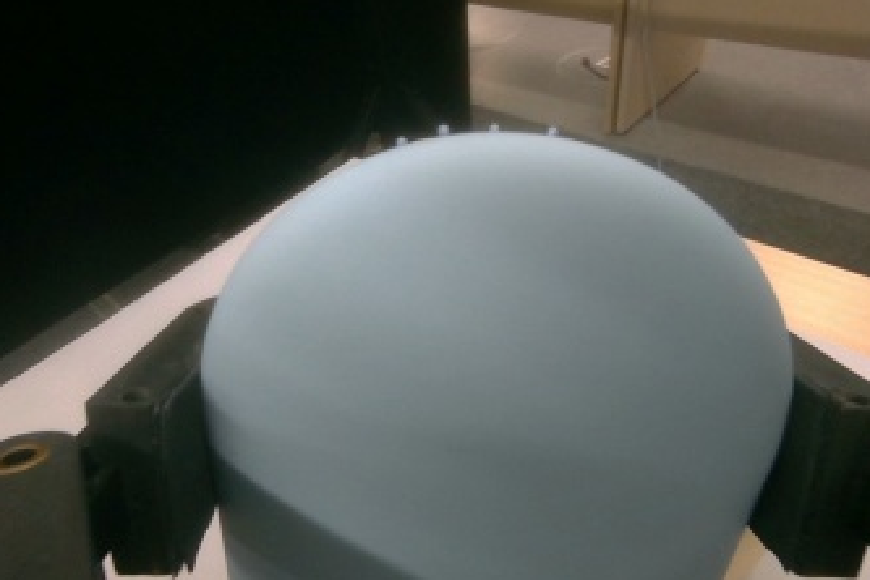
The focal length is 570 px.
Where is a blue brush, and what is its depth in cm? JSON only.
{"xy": [500, 361], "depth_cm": 6.5}
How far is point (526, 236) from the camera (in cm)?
6.7
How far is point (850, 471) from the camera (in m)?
0.068
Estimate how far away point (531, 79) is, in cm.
223.9
